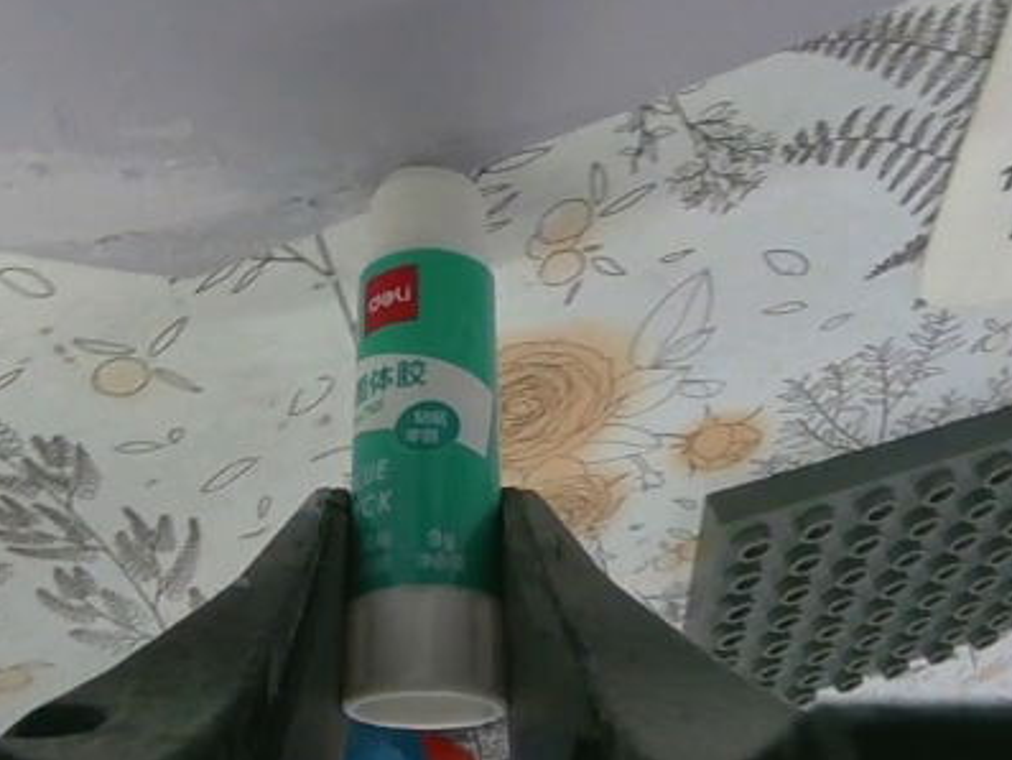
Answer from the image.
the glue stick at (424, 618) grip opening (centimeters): 2
